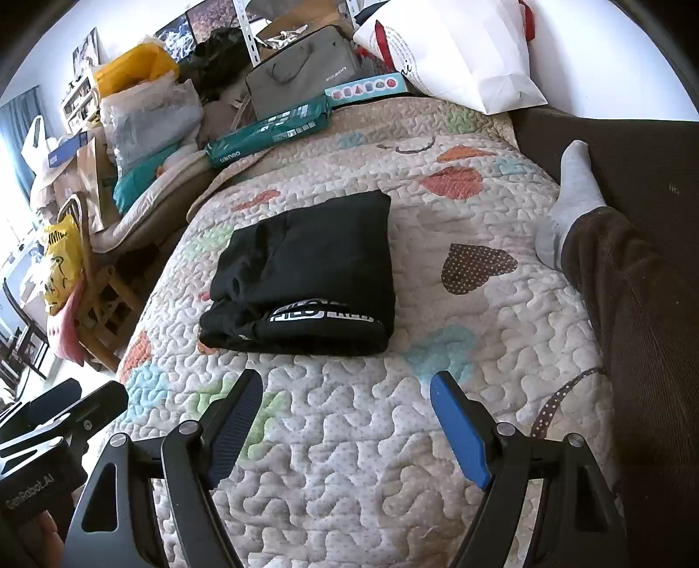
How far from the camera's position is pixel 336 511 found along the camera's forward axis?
0.404 feet

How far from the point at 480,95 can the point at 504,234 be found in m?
0.338

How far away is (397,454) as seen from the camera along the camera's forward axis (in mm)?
146

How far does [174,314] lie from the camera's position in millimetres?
292

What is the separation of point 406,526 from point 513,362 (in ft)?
0.438

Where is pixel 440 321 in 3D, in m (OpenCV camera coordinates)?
(0.077, 0.017, 0.208)

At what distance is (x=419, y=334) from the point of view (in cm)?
20.6

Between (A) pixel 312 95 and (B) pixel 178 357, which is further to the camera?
(A) pixel 312 95

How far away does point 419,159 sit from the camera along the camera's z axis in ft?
1.286

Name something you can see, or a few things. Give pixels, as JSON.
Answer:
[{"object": "grey sock", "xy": [572, 192]}]

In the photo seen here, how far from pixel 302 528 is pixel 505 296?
0.234 meters

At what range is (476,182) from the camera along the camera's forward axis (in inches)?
12.18

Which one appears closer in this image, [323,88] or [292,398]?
[292,398]

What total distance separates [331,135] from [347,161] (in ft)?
0.479

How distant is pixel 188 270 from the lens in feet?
1.154

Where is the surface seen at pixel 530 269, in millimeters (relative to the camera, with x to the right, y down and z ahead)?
(181, -31, 216)

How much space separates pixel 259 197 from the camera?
17.62 inches

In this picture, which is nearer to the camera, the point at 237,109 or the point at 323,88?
the point at 323,88
